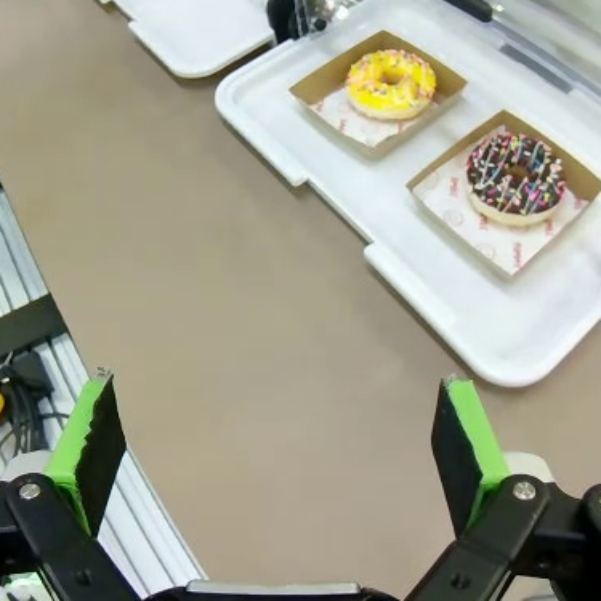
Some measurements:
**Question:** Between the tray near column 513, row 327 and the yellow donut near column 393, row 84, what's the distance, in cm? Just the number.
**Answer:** 28.7

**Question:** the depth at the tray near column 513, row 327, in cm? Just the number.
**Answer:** 43.8

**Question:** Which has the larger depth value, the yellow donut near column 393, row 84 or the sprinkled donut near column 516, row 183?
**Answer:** yellow donut

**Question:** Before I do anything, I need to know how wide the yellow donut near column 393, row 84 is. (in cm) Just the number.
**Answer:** 9.3

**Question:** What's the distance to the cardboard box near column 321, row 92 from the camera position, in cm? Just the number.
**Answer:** 62.2

